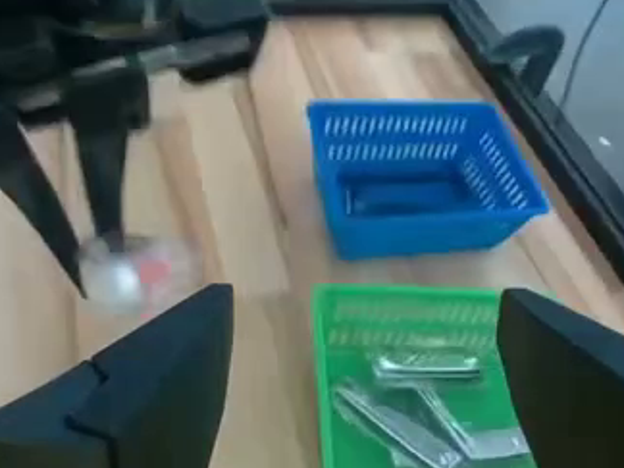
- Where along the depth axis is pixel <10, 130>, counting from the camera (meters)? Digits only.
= 0.211
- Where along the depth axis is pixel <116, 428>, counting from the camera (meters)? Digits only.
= 0.061
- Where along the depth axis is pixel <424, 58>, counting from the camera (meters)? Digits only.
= 0.607
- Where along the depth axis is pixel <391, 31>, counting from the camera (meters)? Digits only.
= 0.627
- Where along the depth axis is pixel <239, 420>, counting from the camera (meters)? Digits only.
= 0.356
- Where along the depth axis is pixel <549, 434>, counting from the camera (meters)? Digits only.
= 0.089
